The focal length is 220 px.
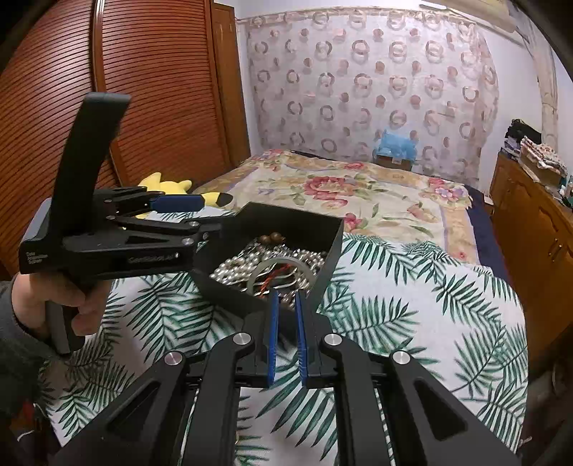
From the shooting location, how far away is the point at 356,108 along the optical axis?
1597mm

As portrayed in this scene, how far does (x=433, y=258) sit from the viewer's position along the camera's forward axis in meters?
0.251

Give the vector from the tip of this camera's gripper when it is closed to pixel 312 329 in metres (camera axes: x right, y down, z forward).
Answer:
(0.010, -0.001, -0.045)

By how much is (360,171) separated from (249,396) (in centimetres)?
124.0

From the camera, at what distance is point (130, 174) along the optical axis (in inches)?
30.66

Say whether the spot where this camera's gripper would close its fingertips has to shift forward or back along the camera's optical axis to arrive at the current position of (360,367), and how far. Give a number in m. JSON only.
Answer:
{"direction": "back", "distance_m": 0.069}

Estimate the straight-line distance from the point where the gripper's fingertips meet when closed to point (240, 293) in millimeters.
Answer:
62

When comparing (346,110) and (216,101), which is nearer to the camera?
(216,101)

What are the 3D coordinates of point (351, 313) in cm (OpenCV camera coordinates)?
(6.8, 7.4, 21.2)

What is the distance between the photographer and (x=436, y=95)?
1174 millimetres

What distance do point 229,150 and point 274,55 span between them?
4.006ft

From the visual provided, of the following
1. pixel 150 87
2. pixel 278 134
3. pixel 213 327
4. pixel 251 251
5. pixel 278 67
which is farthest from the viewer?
pixel 278 134

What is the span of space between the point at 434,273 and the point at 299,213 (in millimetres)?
191

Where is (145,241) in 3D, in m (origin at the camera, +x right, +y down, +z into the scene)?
(-0.081, -0.001, 0.110)

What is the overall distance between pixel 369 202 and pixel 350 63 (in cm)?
140.9

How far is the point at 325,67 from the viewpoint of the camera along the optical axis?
1.463m

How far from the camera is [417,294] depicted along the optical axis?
21.6 cm

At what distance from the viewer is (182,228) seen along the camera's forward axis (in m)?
0.132

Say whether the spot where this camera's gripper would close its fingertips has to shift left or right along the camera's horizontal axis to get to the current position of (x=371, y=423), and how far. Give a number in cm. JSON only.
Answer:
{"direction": "right", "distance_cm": 2.1}

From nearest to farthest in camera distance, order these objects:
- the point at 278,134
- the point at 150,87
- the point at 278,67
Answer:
the point at 150,87 < the point at 278,67 < the point at 278,134

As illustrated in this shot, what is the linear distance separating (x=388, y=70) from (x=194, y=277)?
2.011 meters

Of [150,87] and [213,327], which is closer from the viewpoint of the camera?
[213,327]

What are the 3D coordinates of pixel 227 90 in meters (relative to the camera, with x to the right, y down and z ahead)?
(-0.371, -0.964, 1.133)

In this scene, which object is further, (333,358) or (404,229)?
(404,229)

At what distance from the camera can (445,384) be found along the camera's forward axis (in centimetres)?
13.0

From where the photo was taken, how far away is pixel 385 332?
0.618ft

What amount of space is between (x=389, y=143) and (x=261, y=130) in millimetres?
1331
